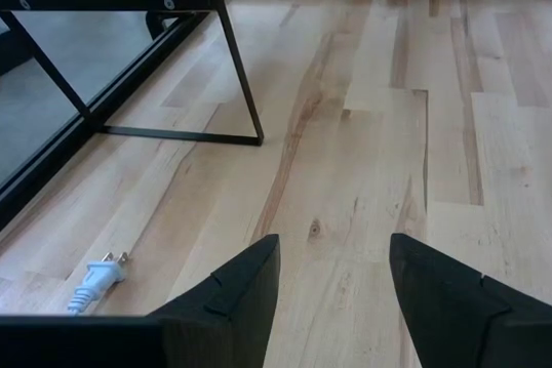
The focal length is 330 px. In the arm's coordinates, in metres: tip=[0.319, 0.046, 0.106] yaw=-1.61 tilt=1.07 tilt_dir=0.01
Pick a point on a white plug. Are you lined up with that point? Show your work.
White plug: at (106, 273)
Spot straight below the gripper: (345, 351)
Error right in the image ≈ -0.164 m
Error up in the image ≈ 0.051 m
Image right, in the arm's axes = (cos(yaw), sin(yaw)) = (cos(-1.61), sin(-1.61)) = (-0.039, -0.999)
Image up, in the arm's axes = (-sin(yaw), cos(yaw)) = (0.999, -0.039)
Move = error right · image right + error up · image up = -0.164 · (-0.039, -0.999) + 0.051 · (0.999, -0.039) = (0.057, 0.162) m
Goal = tip + move = (0.319, 0.046) + (0.057, 0.162) = (0.376, 0.208) m
Distance to move = √(0.057² + 0.162²) = 0.172 m
Lined up (within 0.02 m)? 0.172 ≥ 0.02, so no
